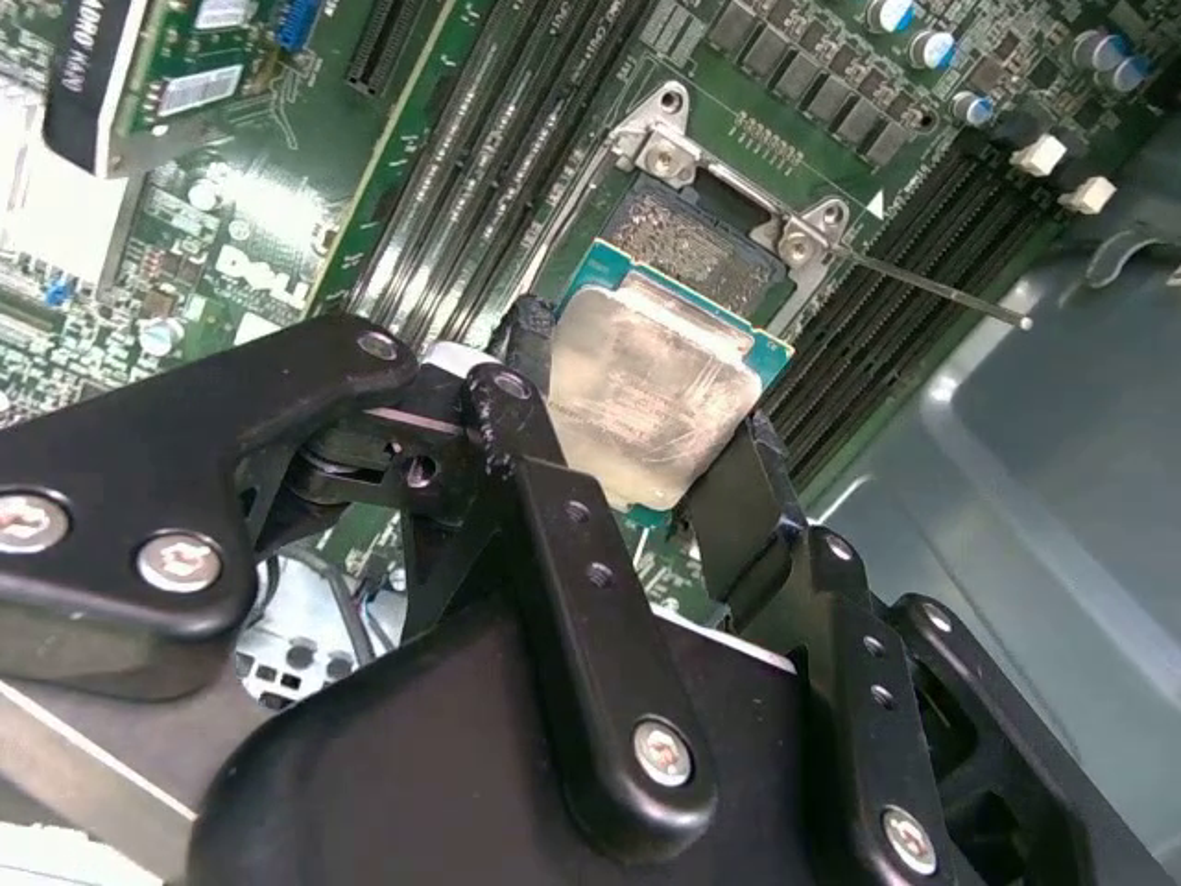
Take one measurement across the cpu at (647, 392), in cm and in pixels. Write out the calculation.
Real size ≈ 4.2 cm
Endpoints: (552, 337), (729, 440)
Apparent size = √((729 - 552)² + (440 - 337)²) = 205 px
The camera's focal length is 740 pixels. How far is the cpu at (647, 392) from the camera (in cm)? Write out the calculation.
Depth = focal length · real size / apparent size = 740 · 4.2 / 205 = 15.2 cm
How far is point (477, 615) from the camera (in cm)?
7.6
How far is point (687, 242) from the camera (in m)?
0.204
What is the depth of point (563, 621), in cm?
7.0
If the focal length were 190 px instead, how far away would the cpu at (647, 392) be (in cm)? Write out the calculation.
Depth = focal length · real size / apparent size = 190 · 4.2 / 205 = 3.9 cm
